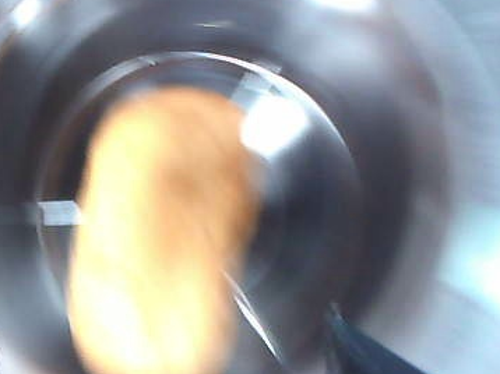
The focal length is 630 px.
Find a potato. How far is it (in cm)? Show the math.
Pixel: (168, 201)
Edges: (75, 231), (240, 260)
Apparent size = √((240 - 75)² + (260 - 231)²) = 168 px
Actual size ≈ 4.9 cm
Distance from the camera = focal length · actual size / apparent size = 630 · 4.9 / 168 = 18.4 cm
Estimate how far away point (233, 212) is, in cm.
17.4
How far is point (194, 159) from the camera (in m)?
0.174
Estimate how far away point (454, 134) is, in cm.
16.2
